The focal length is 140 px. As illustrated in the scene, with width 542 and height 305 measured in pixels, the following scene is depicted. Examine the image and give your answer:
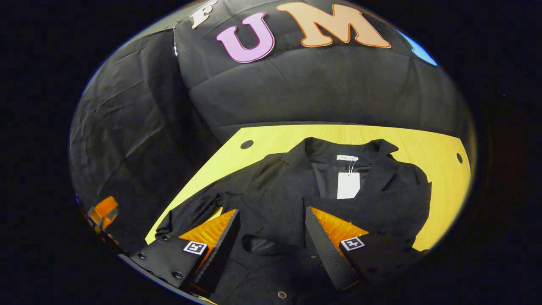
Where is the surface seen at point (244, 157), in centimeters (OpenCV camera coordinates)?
(-7.2, -3.0, 42.7)

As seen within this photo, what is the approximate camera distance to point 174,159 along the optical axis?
2.300 feet

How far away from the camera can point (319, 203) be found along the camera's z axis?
22.0 cm

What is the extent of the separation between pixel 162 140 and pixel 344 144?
2.781 feet

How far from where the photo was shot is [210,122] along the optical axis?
2.748 feet

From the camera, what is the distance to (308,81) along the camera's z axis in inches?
16.32

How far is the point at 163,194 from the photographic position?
2.055 ft

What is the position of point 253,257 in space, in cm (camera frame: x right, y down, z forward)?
(-2.4, 17.0, 18.0)

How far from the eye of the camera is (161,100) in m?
0.545

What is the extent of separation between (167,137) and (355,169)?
880 millimetres

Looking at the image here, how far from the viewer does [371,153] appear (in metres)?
0.257

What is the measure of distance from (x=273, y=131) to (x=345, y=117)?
0.964 feet

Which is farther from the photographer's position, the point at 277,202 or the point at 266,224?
the point at 277,202

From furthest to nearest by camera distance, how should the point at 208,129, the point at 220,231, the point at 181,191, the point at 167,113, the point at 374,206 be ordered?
the point at 208,129, the point at 167,113, the point at 181,191, the point at 374,206, the point at 220,231

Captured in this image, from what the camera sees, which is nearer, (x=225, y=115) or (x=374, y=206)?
(x=374, y=206)

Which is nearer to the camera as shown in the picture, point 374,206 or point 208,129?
point 374,206

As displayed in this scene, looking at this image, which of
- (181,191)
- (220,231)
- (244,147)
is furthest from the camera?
(244,147)

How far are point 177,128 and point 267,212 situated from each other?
2.608 feet

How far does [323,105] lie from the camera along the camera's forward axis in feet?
1.519

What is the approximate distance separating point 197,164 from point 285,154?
2.413 feet

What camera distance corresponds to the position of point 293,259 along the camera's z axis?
0.529 ft

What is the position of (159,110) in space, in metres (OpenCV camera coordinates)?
(-0.615, -0.353, 0.550)

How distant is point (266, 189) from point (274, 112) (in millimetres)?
448
